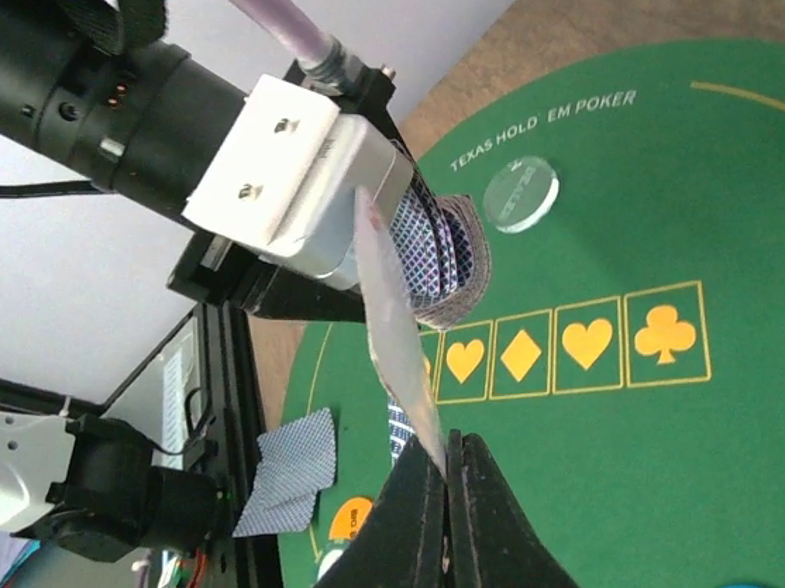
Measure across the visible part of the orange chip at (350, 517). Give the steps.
True size ≈ 3.2 cm
Opposite edges: (339, 539), (361, 498)
Size in the image = sqrt((361 - 339)^2 + (539 - 498)^2) = 47 px
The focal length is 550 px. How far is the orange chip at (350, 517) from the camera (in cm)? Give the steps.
Depth = focal length * true size / size in the image = 550 * 3.2 / 47 = 37.4 cm
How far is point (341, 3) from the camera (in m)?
0.56
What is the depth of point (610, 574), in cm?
26.3
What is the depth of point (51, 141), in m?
0.18
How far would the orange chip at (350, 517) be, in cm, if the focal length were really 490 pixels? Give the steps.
Depth = focal length * true size / size in the image = 490 * 3.2 / 47 = 33.4 cm
